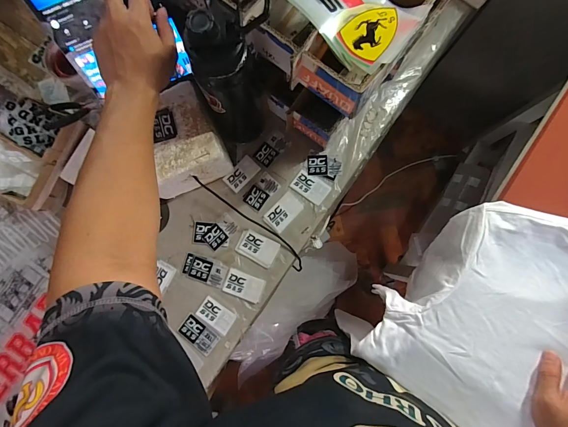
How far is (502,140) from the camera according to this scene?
3.394 ft

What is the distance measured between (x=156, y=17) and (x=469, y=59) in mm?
979

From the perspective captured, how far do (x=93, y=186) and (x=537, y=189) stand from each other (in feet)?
1.98

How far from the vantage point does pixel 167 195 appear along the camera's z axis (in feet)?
1.93

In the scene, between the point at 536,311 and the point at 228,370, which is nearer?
the point at 536,311

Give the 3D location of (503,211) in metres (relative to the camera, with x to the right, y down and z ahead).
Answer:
(0.300, -0.003, 0.441)

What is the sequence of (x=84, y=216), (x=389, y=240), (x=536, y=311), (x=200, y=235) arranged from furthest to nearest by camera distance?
(x=389, y=240) > (x=200, y=235) > (x=536, y=311) > (x=84, y=216)

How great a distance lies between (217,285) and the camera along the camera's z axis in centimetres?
57.7

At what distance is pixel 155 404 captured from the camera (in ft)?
0.64

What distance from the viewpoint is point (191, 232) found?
0.59 meters

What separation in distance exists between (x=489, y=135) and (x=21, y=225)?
1.29 m

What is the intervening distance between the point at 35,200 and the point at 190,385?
49.6 cm

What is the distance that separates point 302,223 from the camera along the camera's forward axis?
1.907ft

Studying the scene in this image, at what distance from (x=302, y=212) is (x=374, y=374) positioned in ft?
0.91

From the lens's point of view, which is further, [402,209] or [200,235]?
[402,209]

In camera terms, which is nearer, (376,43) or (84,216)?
(84,216)

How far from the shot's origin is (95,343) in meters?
0.21

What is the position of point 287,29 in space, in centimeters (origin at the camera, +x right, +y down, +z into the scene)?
(0.4, -25.6, 45.2)

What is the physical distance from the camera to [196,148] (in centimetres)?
49.3

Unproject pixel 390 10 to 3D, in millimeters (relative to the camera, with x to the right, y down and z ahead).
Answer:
(126, -238, 380)

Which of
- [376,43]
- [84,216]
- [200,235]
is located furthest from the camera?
[200,235]

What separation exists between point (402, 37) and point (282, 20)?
0.569 ft

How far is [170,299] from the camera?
57.9cm
